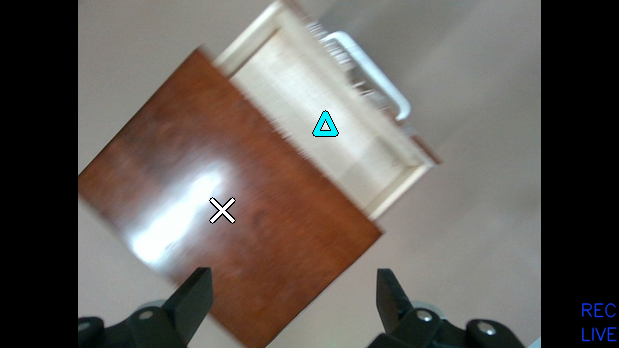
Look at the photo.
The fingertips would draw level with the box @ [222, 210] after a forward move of 20.8 centimetres.
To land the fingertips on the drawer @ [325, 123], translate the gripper 3.1 centimetres to the right, 12.3 centimetres up and 30.6 centimetres forward.
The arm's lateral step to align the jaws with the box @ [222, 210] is 10.9 centimetres to the left.
